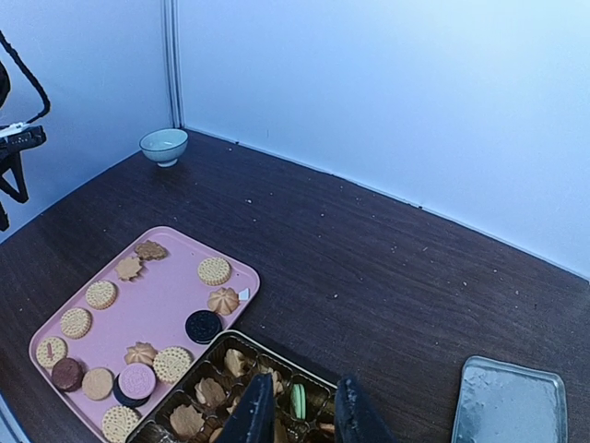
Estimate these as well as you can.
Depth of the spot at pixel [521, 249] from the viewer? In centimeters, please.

55.6 centimeters

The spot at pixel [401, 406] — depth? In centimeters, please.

31.0 centimeters

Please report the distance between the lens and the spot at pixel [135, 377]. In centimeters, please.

28.8 centimeters

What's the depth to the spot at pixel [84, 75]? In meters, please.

0.530 meters

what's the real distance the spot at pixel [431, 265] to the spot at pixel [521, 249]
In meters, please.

0.263 meters

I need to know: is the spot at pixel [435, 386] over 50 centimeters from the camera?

no

